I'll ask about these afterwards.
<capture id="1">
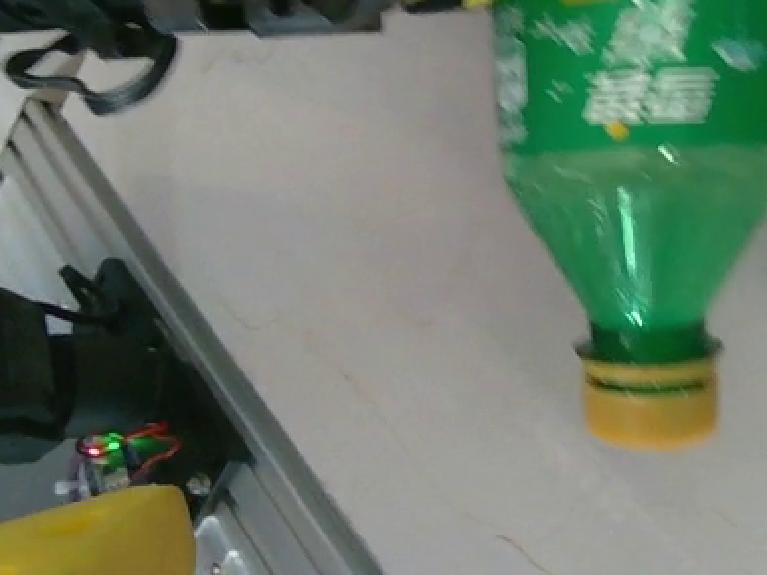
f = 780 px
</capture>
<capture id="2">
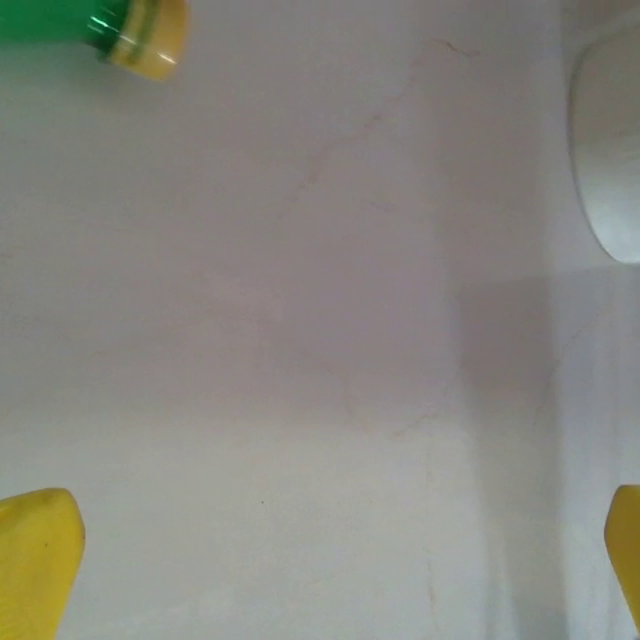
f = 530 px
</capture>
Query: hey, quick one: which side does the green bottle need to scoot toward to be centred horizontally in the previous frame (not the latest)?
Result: left
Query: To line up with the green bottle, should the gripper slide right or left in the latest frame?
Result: left
